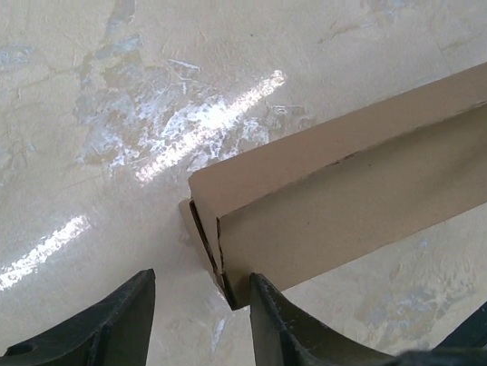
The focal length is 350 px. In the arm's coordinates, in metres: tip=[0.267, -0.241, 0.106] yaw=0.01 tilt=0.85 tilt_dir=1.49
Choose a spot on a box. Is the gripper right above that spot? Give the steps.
Box: pixel (302, 224)
Spot straight below the gripper: (192, 257)
Offset right in the picture ≈ 0.040 m
Offset up in the picture ≈ 0.024 m
Picture right, in the arm's axes = (cos(yaw), sin(yaw)) = (cos(0.01), sin(0.01)) = (1.000, 0.010)
Picture up, in the arm's axes = (-sin(yaw), cos(yaw)) = (-0.010, 1.000)
Move = offset right × picture right + offset up × picture up = 0.040 × (1.000, 0.010) + 0.024 × (-0.010, 1.000) = (0.040, 0.024) m
Goal = tip + move = (0.267, -0.241) + (0.040, 0.024) = (0.307, -0.217) m
Length of the move = √(0.040² + 0.024²) = 0.047 m
Lined up (within 0.02 m)? 0.047 ≥ 0.02, so no
